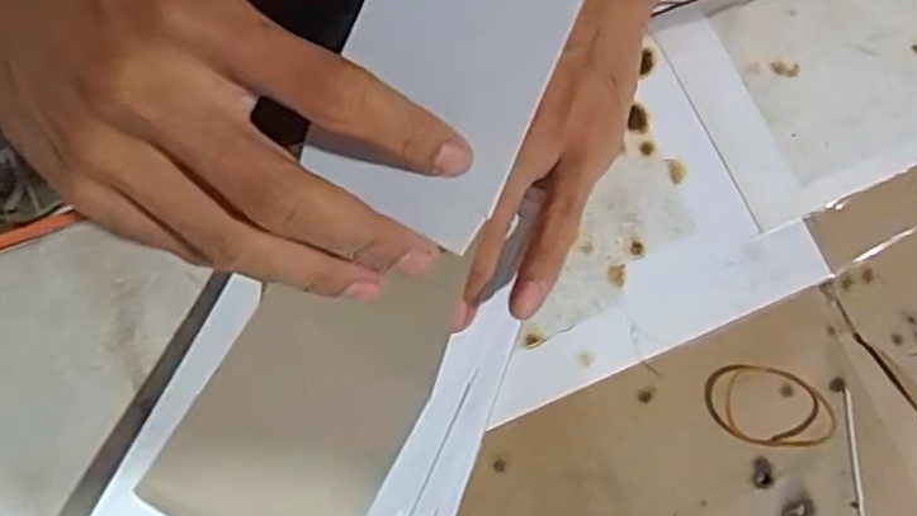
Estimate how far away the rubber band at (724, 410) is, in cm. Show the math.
Edges: (703, 399), (835, 415)
True size ≈ 5.2 cm
Size in pixels = √((835 - 703)² + (415 - 399)²) = 133 px
Focal length ≈ 730 px
Distance from the camera = focal length × true size / size in pixels = 730 × 5.2 / 133 = 28.5 cm
